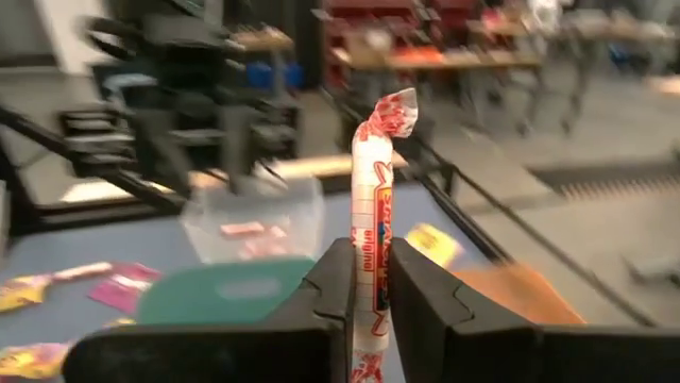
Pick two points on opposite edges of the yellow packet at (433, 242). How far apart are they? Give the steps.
Actual span ≈ 8.0 cm
Edge pixels: (414, 229), (454, 258)
Apparent span = √((454 - 414)² + (258 - 229)²) = 49 px
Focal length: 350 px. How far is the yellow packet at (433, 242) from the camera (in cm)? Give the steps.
Depth = focal length × actual span / apparent span = 350 × 8.0 / 49 = 57.1 cm
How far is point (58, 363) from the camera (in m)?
0.359
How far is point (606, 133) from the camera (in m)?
3.350
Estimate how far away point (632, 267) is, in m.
1.660
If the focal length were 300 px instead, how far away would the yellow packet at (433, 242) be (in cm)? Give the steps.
Depth = focal length × actual span / apparent span = 300 × 8.0 / 49 = 49.0 cm
